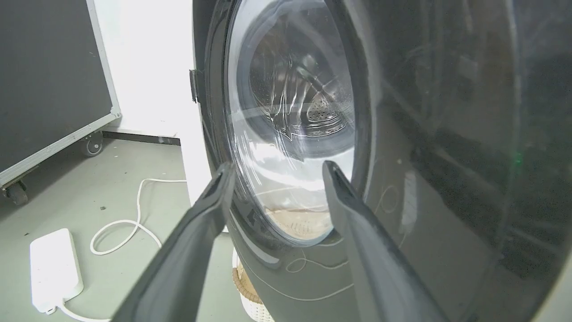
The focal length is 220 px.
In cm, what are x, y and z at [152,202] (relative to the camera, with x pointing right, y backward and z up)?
(-48.5, -80.1, -17.1)

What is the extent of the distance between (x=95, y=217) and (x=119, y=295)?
0.343 metres

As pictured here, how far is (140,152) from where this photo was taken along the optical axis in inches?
43.27

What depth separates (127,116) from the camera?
1.123 metres

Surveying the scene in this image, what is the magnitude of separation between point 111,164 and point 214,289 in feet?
2.714

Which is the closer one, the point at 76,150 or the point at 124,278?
the point at 124,278

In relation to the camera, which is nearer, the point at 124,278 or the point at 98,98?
the point at 124,278

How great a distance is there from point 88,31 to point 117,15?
0.442ft

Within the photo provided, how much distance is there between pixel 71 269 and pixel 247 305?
485 mm

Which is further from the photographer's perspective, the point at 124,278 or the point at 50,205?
the point at 50,205

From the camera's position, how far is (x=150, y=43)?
0.934 m

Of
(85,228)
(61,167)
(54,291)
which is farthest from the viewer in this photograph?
(61,167)

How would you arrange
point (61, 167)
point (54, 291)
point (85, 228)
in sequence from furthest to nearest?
point (61, 167) > point (85, 228) > point (54, 291)

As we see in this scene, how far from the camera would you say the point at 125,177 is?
921mm

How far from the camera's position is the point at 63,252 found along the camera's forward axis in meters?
0.575

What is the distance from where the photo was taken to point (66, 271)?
1.733 feet

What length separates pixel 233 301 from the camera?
0.527 m

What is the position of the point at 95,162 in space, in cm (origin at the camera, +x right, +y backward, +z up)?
(-89.1, -101.0, -2.8)

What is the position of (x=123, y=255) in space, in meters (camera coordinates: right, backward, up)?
(-0.459, -0.611, -0.284)

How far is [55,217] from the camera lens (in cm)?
71.3

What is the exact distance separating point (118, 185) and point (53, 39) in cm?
57.6

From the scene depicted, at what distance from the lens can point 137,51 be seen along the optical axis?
953mm

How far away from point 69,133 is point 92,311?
2.376 ft
